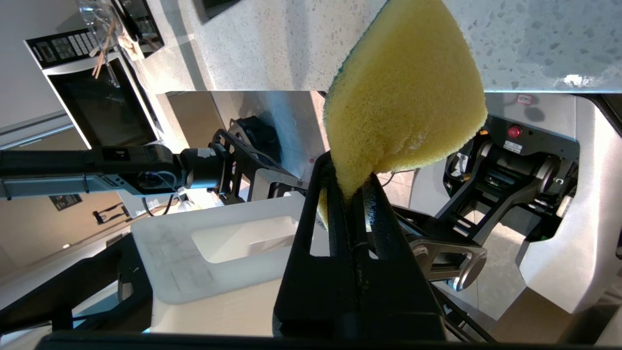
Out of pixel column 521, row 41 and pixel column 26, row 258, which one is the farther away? Pixel column 26, row 258.
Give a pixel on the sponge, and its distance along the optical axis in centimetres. column 403, row 92, 10.9 cm
